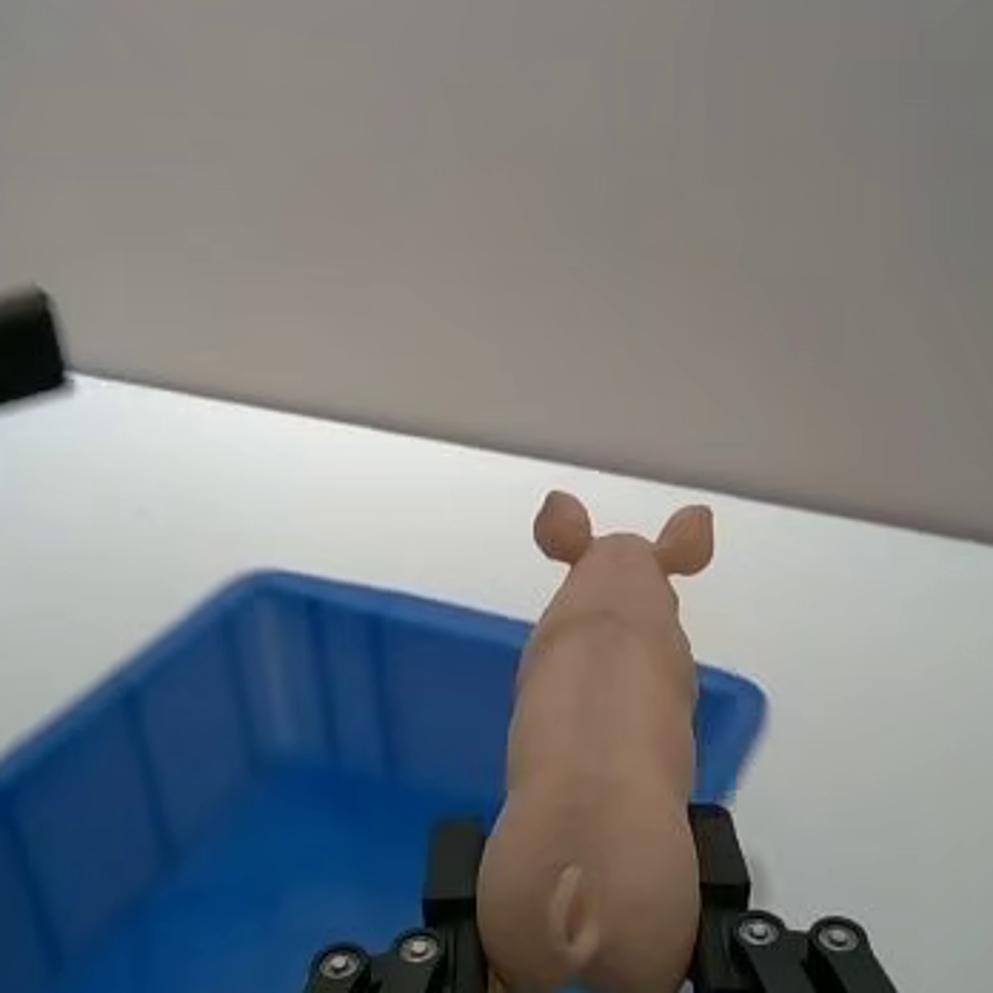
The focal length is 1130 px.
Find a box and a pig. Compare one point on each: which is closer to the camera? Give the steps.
Box: at (72, 823), depth ~ 30.7 cm
Pig: at (609, 737), depth ~ 15.2 cm
Depths: 15.2 < 30.7
Closer: pig
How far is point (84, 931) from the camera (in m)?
0.32
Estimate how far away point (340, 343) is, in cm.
64.3
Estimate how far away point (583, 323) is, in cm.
57.7
